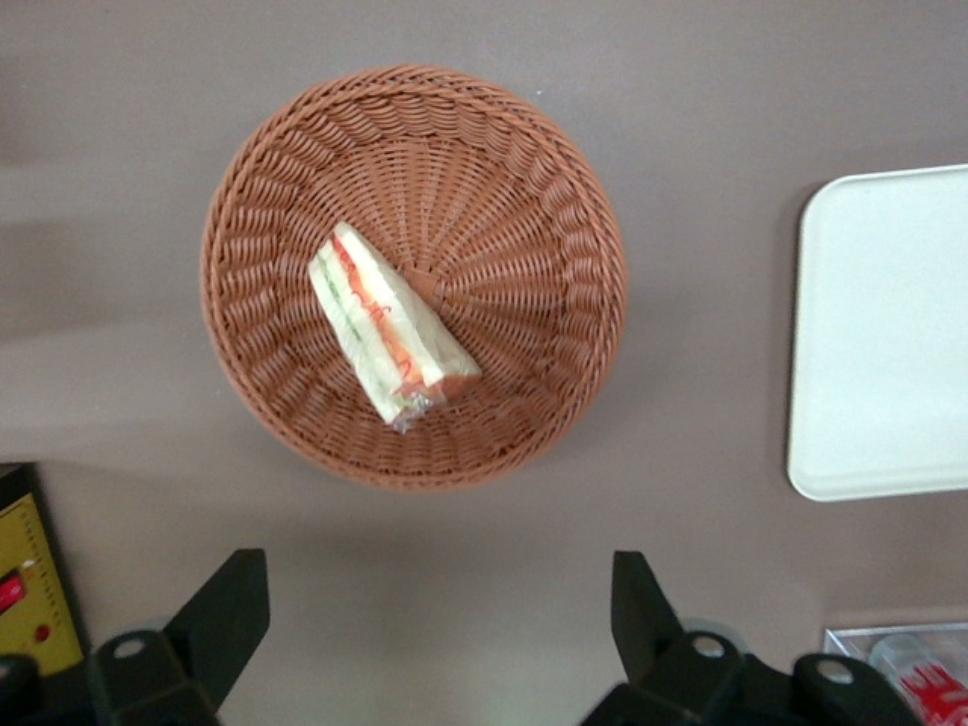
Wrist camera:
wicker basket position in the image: column 289, row 168
